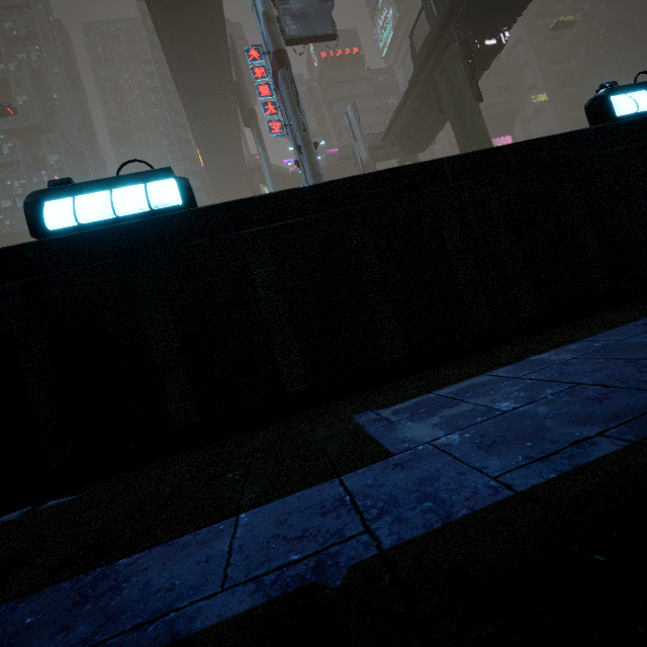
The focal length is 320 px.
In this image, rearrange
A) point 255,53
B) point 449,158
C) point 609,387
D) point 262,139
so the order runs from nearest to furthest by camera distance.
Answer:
point 609,387, point 449,158, point 255,53, point 262,139

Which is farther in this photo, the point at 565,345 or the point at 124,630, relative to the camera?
the point at 565,345

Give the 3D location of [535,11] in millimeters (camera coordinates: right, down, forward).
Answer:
(50820, -74835, 77625)

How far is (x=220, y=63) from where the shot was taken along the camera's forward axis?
31.5 metres

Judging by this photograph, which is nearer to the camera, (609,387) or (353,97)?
(609,387)

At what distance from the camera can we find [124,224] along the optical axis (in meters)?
2.77

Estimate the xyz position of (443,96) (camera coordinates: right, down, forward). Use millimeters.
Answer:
(7724, -14634, 20859)

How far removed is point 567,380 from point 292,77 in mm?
19826

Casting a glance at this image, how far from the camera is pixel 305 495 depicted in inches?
49.3

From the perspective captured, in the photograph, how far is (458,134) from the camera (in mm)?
20562

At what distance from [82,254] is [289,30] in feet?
76.6

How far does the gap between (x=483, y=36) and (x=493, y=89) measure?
183 feet

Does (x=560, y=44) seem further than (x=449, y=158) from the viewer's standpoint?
Yes

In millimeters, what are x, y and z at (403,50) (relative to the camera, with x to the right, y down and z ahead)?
(17794, -60546, 71625)

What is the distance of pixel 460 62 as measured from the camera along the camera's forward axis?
1909cm

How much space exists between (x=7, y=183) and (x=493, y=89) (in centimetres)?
8701

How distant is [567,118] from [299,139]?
91.9 m

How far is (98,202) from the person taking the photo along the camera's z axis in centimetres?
271

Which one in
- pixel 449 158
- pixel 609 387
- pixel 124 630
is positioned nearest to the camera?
pixel 124 630

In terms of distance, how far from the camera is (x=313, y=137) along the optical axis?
195 ft

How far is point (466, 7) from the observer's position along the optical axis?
19625mm

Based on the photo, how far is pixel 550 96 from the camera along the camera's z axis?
258 ft

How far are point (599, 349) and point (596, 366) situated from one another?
42 cm
